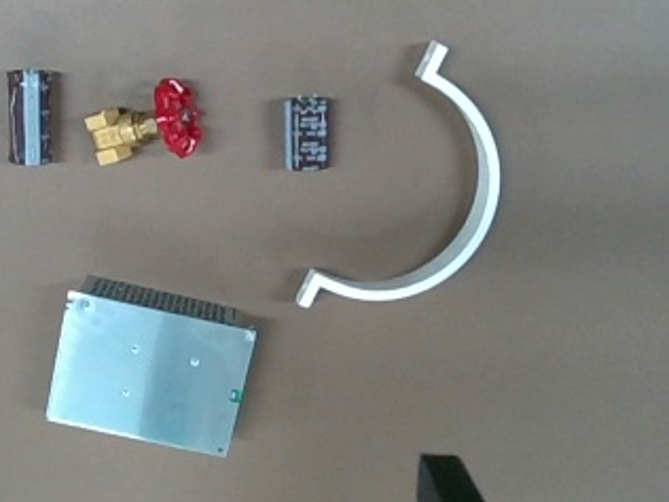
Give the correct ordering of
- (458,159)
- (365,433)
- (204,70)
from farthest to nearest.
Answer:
(365,433) > (458,159) > (204,70)

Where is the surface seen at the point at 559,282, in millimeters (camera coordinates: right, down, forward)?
(158, 21, 613)

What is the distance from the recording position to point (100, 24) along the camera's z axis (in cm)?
52.5

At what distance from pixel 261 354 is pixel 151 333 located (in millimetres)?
90

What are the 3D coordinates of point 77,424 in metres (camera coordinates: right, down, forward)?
(-0.179, 0.121, 0.562)

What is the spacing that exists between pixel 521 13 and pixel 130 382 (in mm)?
362

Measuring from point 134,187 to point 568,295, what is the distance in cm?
31.9

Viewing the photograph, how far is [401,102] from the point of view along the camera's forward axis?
0.563 metres

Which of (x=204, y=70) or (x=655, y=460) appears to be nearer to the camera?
(x=204, y=70)

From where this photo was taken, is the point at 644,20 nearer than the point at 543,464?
Yes

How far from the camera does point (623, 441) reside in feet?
2.149

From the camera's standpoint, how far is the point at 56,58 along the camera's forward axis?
52.7 cm

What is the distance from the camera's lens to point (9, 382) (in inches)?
23.15

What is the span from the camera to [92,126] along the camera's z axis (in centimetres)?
52.4

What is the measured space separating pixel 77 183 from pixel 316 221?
0.555 ft

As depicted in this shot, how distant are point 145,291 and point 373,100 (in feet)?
0.680

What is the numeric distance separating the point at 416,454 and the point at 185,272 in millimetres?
222

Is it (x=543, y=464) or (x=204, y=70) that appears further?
(x=543, y=464)

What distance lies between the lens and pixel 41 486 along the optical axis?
0.614 m

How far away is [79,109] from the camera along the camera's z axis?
1.767 ft

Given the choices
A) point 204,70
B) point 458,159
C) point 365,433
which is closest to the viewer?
point 204,70

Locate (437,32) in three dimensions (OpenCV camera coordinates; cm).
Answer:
(6.7, -14.6, 55.2)

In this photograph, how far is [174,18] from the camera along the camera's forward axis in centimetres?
52.9
